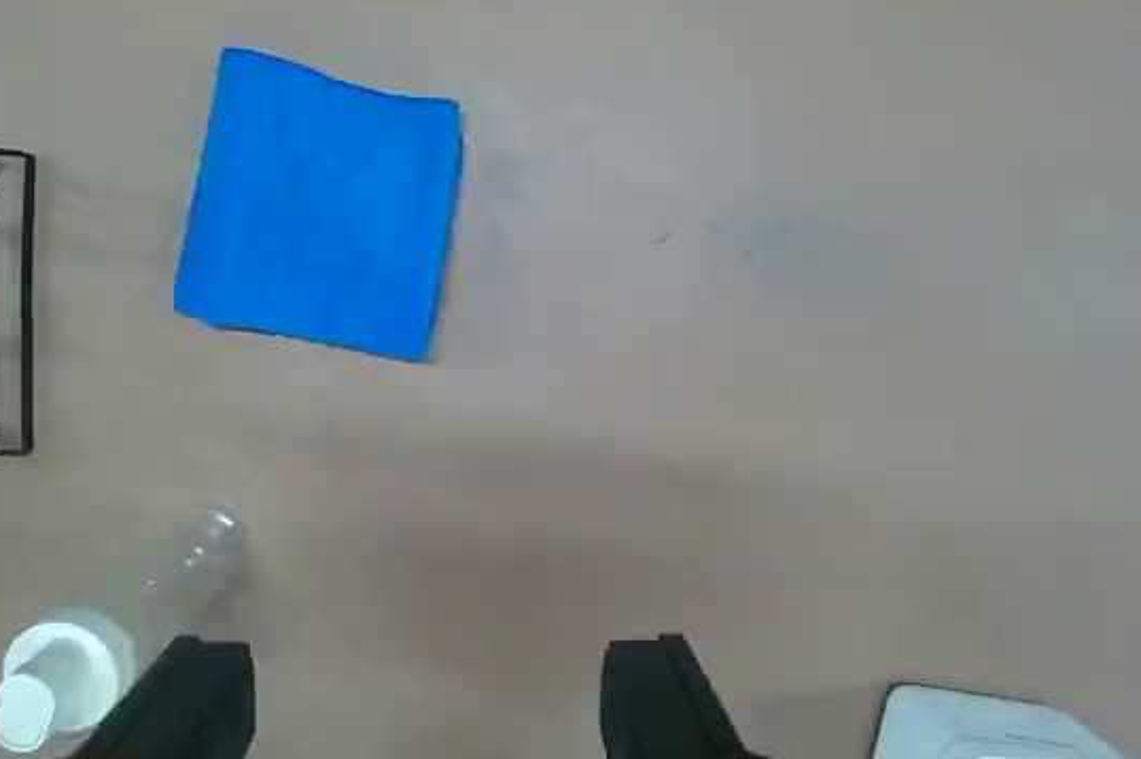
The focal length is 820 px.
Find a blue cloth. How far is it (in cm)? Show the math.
Position in the image: (321, 215)
Edge pixels: (298, 336), (349, 82)
Size in pixels = sqrt((349 - 298)**2 + (336 - 82)**2) = 259 px
True size ~ 17.9 cm
Depth = focal length * true size / size in pixels = 820 * 17.9 / 259 = 56.7 cm
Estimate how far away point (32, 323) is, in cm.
62.1
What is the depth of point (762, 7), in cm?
58.1
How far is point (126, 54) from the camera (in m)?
0.594
